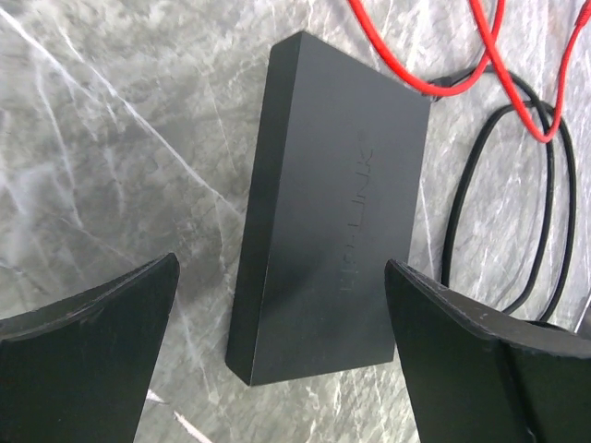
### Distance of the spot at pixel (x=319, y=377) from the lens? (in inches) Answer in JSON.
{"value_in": 8.5}

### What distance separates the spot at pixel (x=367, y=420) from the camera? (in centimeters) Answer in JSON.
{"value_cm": 24.6}

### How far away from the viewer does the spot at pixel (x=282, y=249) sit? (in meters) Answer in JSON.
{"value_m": 0.161}

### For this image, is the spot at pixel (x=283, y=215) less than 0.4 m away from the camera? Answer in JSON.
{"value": true}

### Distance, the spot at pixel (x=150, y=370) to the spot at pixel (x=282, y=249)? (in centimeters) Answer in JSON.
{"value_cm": 7.0}

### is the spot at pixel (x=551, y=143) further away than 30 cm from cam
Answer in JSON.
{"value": true}

